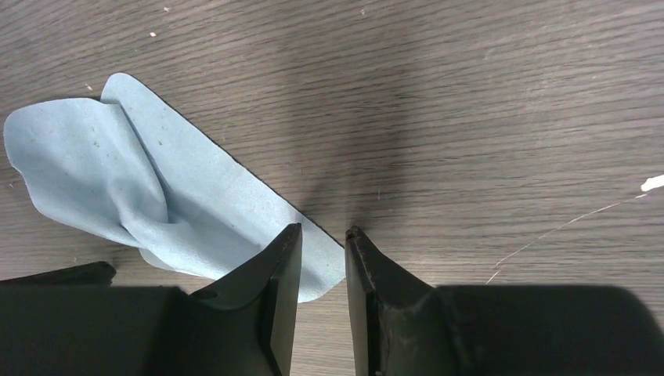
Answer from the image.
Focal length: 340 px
Determine if the light blue cloth at (130, 176) is positioned left of the end effector.
1) Yes 2) No
=> 1
For this image, determine the depth of the light blue cloth at (130, 176).
1) 15.8 centimetres 2) 112.0 centimetres 3) 58.3 centimetres 4) 30.4 centimetres
=> 1
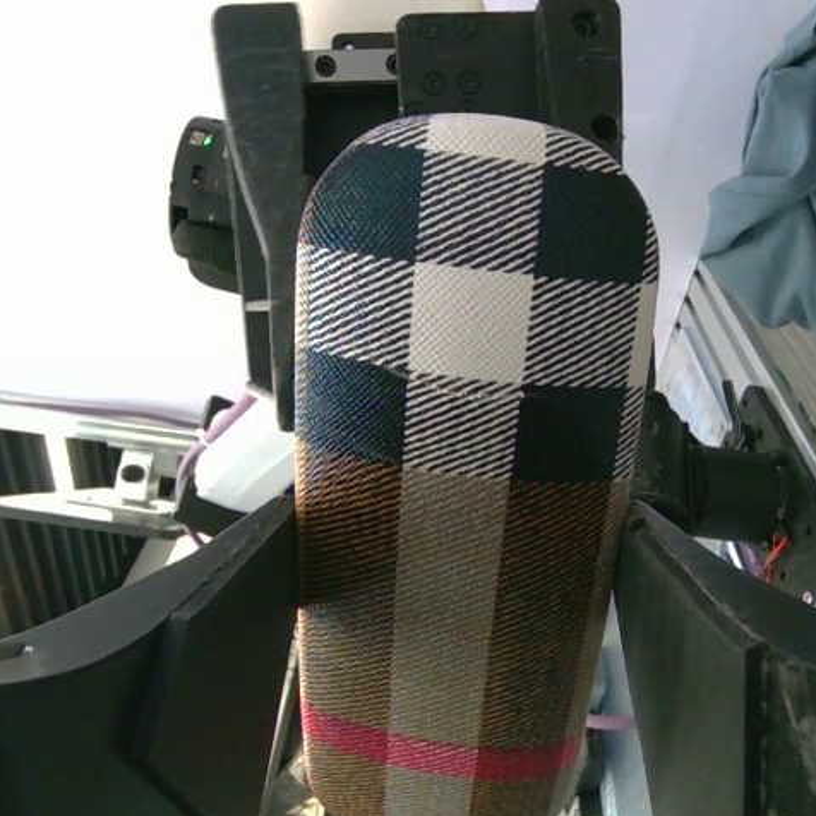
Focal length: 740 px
Determine if the blue cloth at (798, 235) is positioned left of the end effector.
1) Yes 2) No
=> 2
For this image, determine the depth of the plaid case at (480, 256).
1) 5.1 centimetres 2) 7.6 centimetres 3) 11.2 centimetres 4) 3.5 centimetres
=> 3
